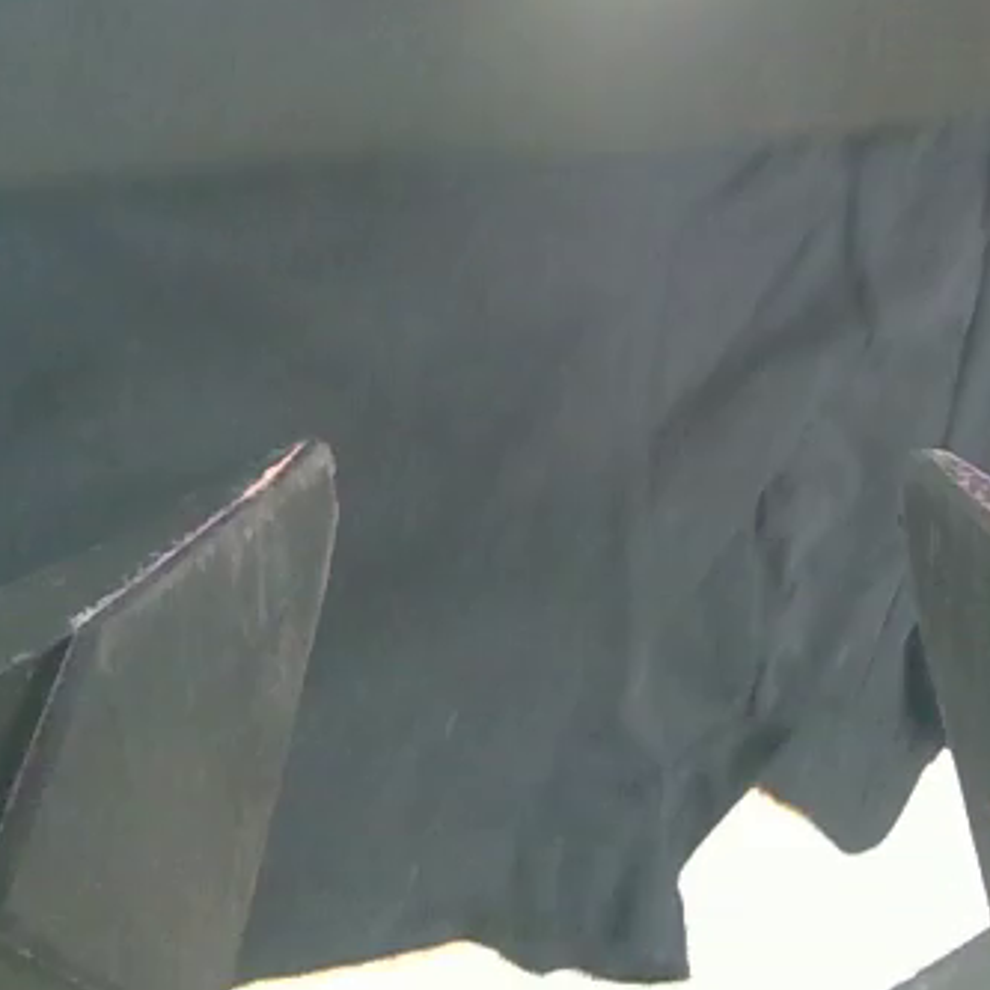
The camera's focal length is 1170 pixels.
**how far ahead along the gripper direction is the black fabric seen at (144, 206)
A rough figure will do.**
~2 in

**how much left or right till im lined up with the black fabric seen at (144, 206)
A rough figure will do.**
3 in left

